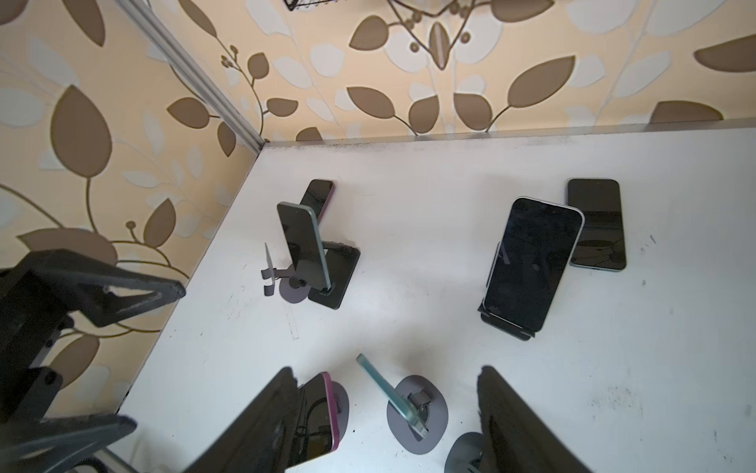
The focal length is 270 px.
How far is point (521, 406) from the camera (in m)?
0.07
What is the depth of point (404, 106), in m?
0.57
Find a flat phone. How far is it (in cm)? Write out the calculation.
Location: (597, 223)
Opposite edges: (592, 178), (598, 269)
Size in pixels = sqrt((598 - 592)**2 + (269 - 178)**2) = 91 px
True size ~ 14.8 cm
Depth = focal length * true size / size in pixels = 270 * 14.8 / 91 = 43.9 cm
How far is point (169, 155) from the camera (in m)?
0.62
